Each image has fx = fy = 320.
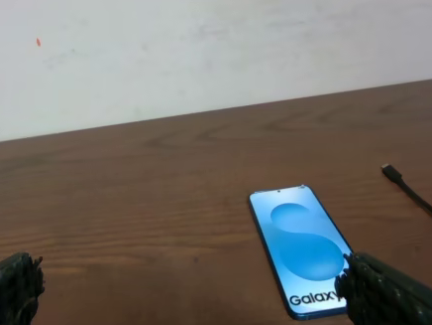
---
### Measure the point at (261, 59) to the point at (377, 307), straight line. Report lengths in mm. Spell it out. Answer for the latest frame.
five hundred seventy-one millimetres

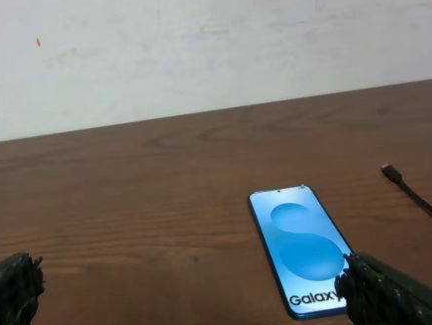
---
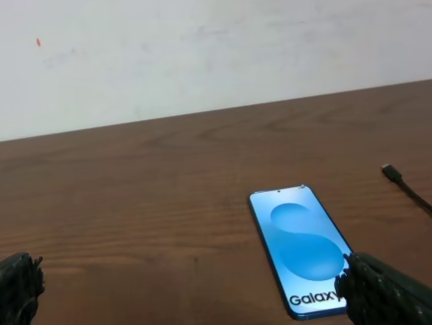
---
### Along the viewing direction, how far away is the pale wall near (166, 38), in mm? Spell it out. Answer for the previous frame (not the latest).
five hundred fifty-six millimetres

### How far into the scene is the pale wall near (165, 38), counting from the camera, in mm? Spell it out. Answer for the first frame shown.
five hundred fifty-six millimetres

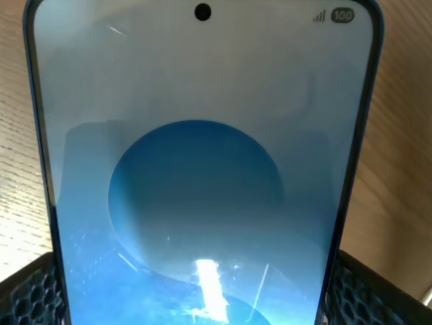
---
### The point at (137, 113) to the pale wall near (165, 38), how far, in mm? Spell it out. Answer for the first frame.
one hundred forty-eight millimetres

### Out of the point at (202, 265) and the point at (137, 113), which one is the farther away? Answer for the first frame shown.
the point at (137, 113)

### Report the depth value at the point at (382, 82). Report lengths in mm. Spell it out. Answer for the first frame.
six hundred sixty-seven millimetres

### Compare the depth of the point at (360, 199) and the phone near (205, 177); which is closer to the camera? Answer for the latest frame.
the phone near (205, 177)

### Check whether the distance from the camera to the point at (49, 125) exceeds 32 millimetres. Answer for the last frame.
yep

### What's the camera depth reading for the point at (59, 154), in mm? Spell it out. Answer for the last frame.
seventy-four millimetres

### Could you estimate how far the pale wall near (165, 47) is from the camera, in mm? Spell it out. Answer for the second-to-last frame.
five hundred sixty-three millimetres

